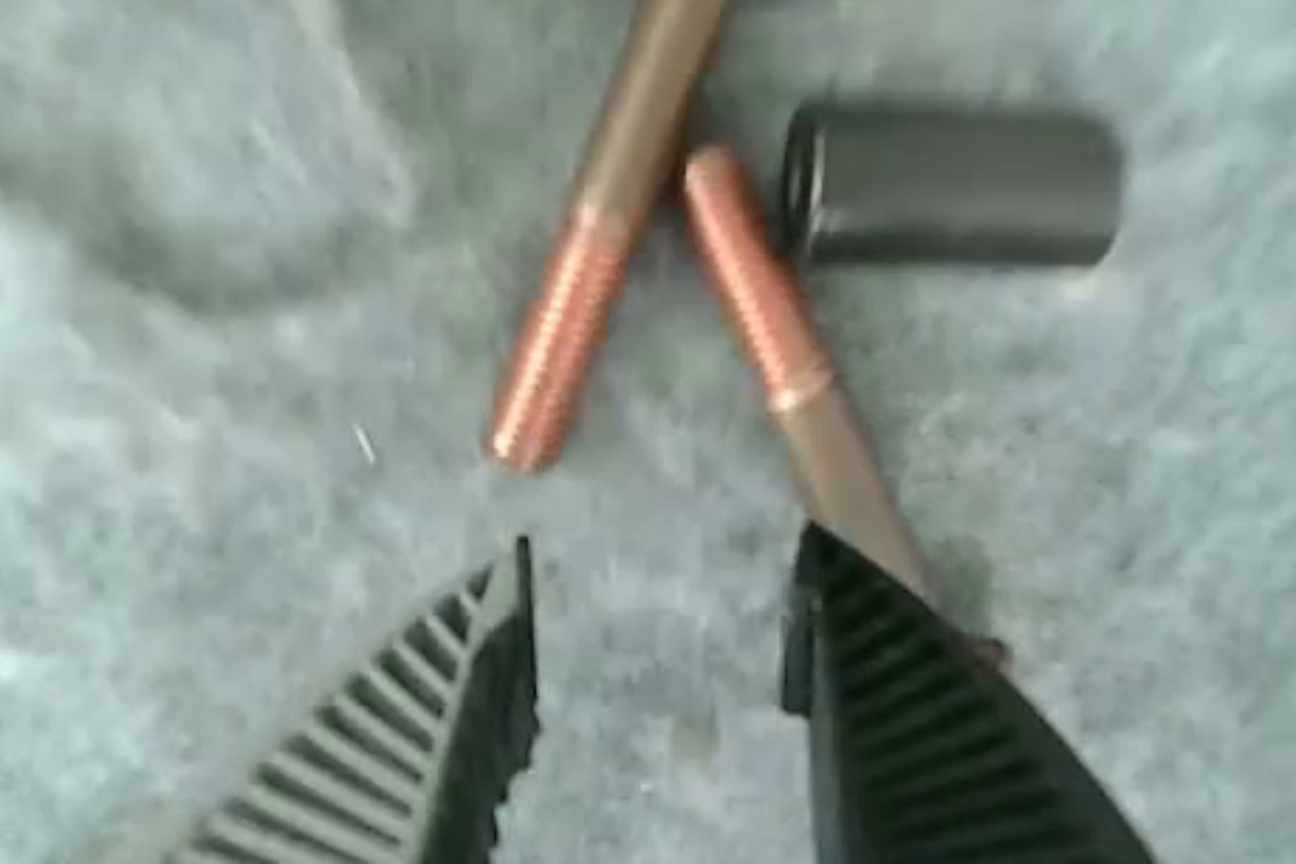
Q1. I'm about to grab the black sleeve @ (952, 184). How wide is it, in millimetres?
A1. 17 mm

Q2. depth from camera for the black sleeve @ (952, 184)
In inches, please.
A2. 5.2 in

